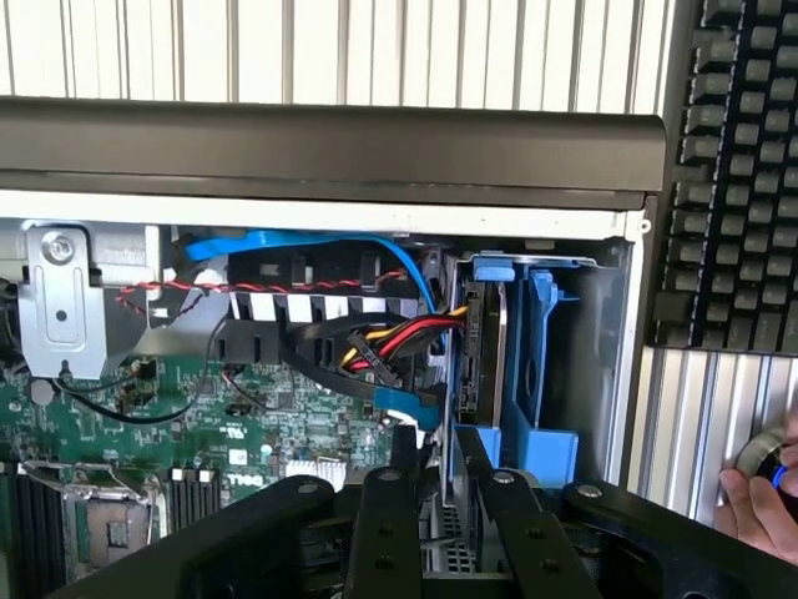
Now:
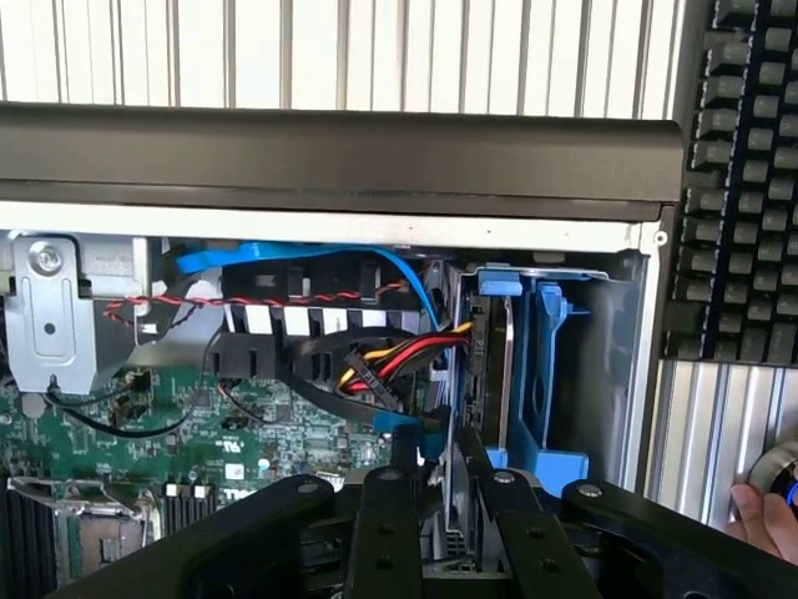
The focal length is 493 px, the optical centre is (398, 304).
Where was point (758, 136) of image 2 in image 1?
[745, 131]
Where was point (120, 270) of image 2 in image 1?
[129, 259]
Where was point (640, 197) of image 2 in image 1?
[625, 187]
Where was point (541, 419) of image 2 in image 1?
[534, 401]
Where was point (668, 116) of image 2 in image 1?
[659, 110]
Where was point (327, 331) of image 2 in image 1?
[328, 317]
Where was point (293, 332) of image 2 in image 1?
[296, 319]
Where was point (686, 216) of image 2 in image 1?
[675, 209]
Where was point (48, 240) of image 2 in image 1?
[60, 230]
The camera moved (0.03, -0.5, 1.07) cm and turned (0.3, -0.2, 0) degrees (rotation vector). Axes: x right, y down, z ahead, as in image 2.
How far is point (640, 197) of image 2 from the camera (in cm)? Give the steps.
In image 1: (625, 187)
Lens distortion: small
With the camera's turn undone = (625, 187) rotated by (-0.3, 0.2, 0) degrees = (627, 190)
Parallax in x = 627 - 640 = -13 px
Pixels from centre = 627 - 398 = 229 px
Depth = (focal length * move right - pixels from centre * move ahead) / parallax = (493 * 0.03 - 229 * 1.07) / (-13) = (14.79 - 245.03) / (-13) = -230.24 / (-13) = 17.7 cm
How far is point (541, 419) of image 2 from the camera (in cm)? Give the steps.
In image 1: (534, 401)
Lens distortion: small
With the camera's turn undone = (534, 401) rotated by (-0.3, 0.2, 0) degrees = (536, 404)
Parallax in y = 404 - 419 = -15 px
Pixels from centre = 404 - 304 = 100 px
Depth = (focal length * move down - pixels from centre * move ahead) / parallax = (493 * (-0.5) - 100 * 1.07) / (-15) = (-246.5 - 107) / (-15) = -353.5 / (-15) = 23.6 cm
